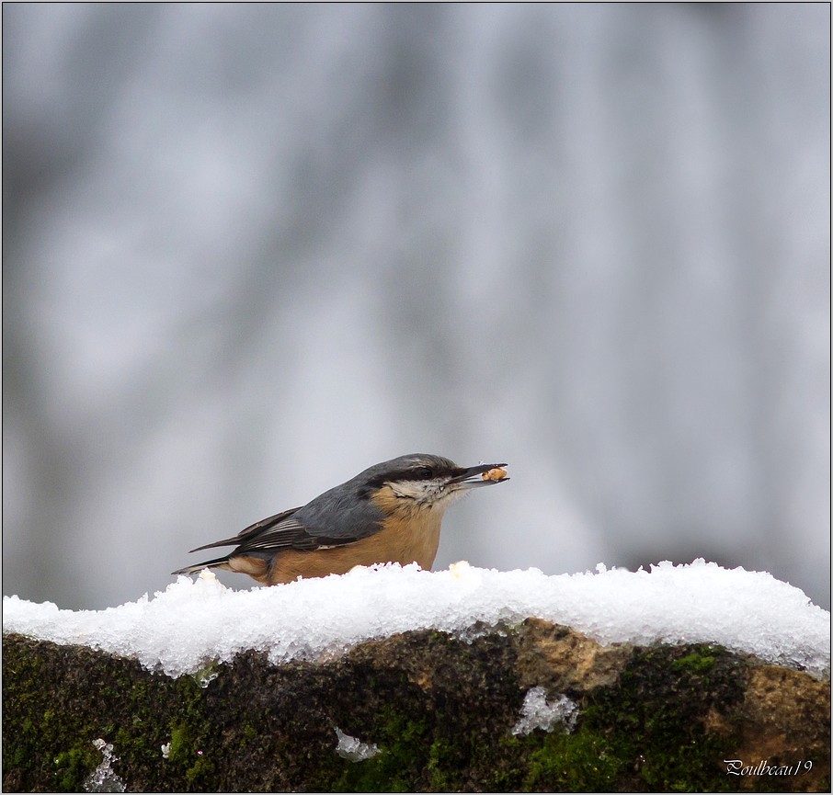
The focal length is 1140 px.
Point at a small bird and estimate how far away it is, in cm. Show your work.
Position in the image: (355, 522)
Edge pixels: (176, 572), (504, 470)
Apparent size = sqrt((504 - 176)^2 + (572 - 470)^2) = 343 px
Physical size: about 13.5 cm
Depth = focal length * physical size / apparent size = 1140 * 13.5 / 343 = 44.9 cm
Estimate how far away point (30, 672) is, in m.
0.333
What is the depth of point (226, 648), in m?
0.317
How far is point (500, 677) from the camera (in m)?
0.303
